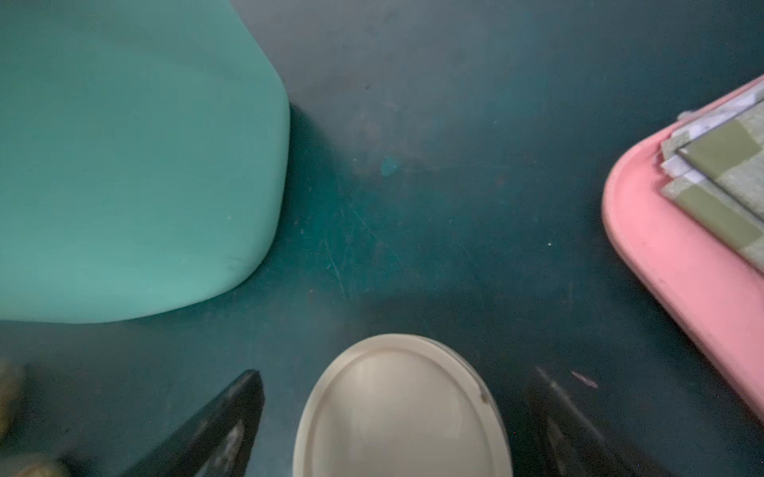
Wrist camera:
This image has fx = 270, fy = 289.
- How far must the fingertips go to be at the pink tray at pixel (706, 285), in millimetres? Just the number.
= 115
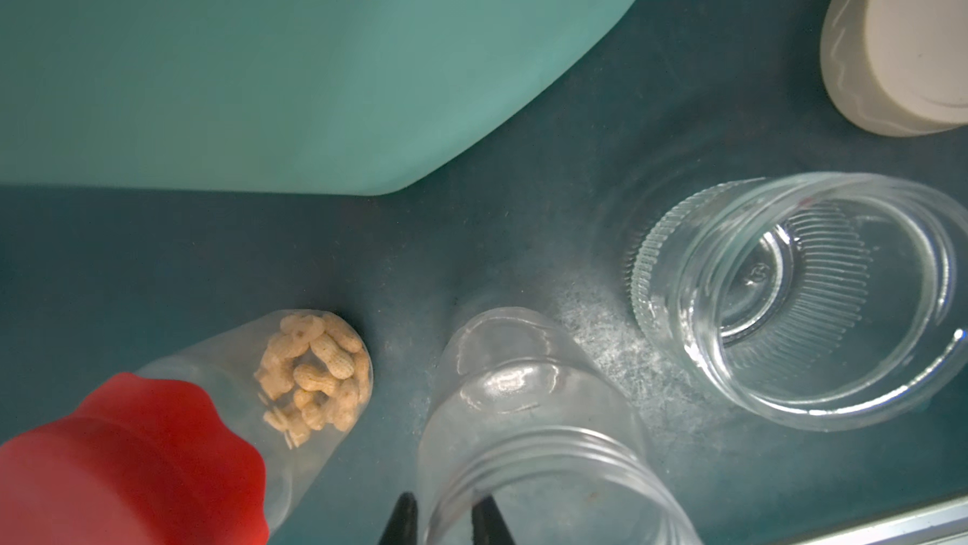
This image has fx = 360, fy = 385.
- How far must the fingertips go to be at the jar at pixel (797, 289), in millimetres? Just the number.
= 184
